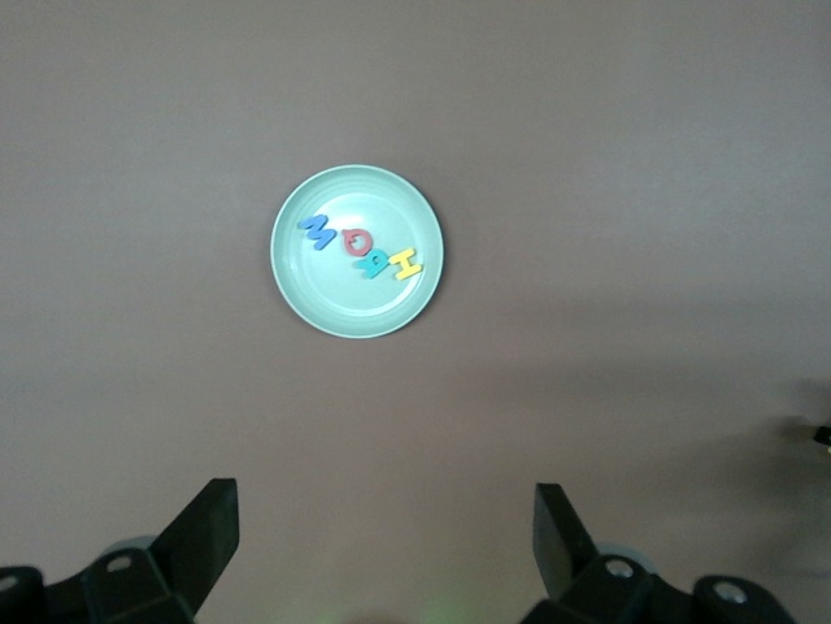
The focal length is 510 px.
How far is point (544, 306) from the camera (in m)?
0.617
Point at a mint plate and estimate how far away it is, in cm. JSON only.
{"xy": [303, 278], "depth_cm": 60.3}
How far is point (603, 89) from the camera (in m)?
0.578
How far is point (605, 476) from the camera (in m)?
0.651
